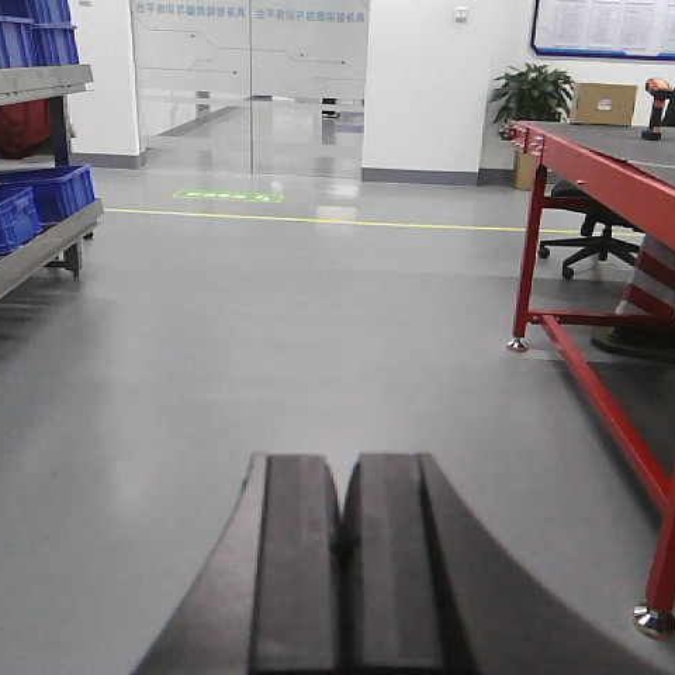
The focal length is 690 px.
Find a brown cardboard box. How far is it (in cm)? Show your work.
Pixel: (599, 104)
Opposite edges: (573, 102), (633, 105)
Apparent span = √((633 − 573)² + (105 − 102)²) = 60 px
Physical span ≈ 23.2 cm
Distance from the camera = focal length × physical span ÷ apparent span = 690 × 23.2 ÷ 60 = 266.8 cm
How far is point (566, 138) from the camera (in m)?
2.263
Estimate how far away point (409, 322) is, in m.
2.779
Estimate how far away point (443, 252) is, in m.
3.769
